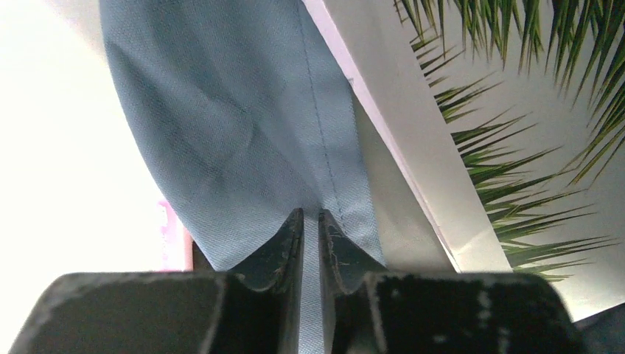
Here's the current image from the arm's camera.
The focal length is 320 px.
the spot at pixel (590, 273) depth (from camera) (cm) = 13.3
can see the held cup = NO.
